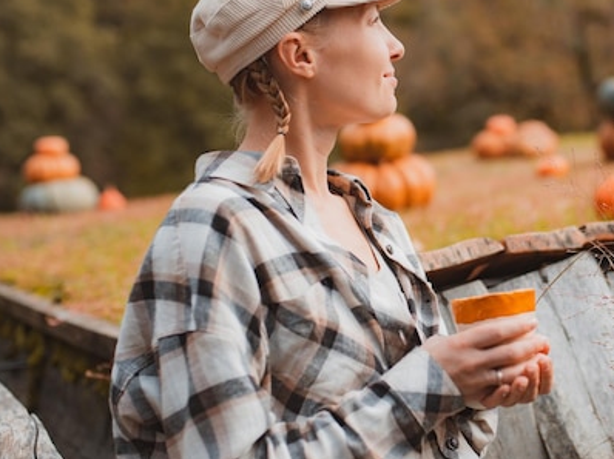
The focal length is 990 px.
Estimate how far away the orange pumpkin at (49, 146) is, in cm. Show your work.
Opposite edges: (33, 144), (69, 144)
Actual size ≈ 37.4 cm
Size in the image = 69 - 33 = 36 px
Depth = focal length · actual size / size in the image = 990 · 37.4 / 36 = 1028.5 cm
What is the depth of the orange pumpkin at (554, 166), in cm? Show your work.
Opposite edges: (534, 166), (570, 166)
Actual size ≈ 28.5 cm
Size in the image = 570 - 534 = 36 px
Depth = focal length · actual size / size in the image = 990 · 28.5 / 36 = 783.8 cm
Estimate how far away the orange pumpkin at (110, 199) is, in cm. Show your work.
Opposite edges: (98, 200), (127, 200)
Actual size ≈ 29.7 cm
Size in the image = 127 - 98 = 29 px
Depth = focal length · actual size / size in the image = 990 · 29.7 / 29 = 1013.9 cm
